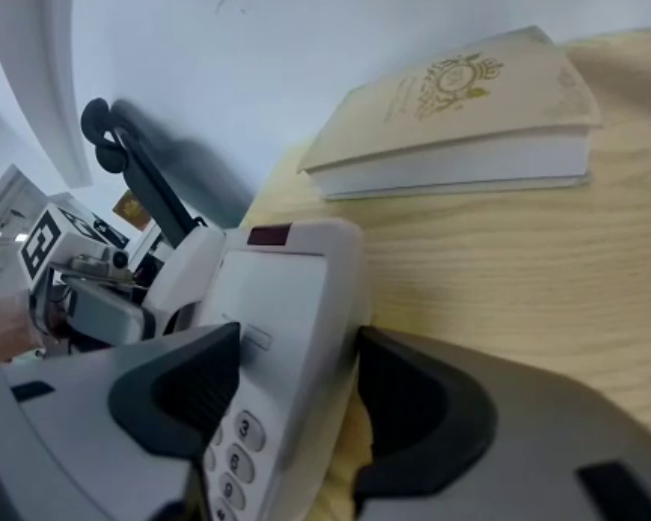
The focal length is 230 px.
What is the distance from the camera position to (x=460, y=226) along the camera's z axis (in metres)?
0.136

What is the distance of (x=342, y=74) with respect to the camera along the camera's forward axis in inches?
9.78

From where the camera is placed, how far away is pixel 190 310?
147 mm

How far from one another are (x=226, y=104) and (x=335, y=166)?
13.62 inches

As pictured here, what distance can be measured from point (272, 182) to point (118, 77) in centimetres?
54.7

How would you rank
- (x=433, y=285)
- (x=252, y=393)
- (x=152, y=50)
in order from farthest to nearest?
1. (x=152, y=50)
2. (x=433, y=285)
3. (x=252, y=393)

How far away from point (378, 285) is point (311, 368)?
0.091 m

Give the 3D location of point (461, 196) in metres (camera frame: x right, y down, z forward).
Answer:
(0.095, -0.041, 0.142)

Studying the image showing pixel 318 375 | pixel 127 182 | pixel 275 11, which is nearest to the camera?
pixel 318 375

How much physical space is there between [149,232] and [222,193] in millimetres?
946

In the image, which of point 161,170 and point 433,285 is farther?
point 161,170

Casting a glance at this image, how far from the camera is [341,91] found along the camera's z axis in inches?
10.71

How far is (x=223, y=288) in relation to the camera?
13.3 cm

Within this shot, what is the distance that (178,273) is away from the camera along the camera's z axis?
0.132 m

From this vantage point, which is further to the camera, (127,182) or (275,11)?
(127,182)

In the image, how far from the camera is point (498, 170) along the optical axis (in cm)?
11.6

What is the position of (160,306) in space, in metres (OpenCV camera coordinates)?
(-0.105, 0.034, 0.127)

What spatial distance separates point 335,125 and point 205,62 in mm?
303

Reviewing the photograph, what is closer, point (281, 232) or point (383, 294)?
point (281, 232)

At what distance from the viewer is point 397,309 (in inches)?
5.52

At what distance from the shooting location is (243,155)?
1.590 feet

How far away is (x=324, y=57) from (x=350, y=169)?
0.204 m

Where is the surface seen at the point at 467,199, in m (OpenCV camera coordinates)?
(0.097, -0.038, 0.138)
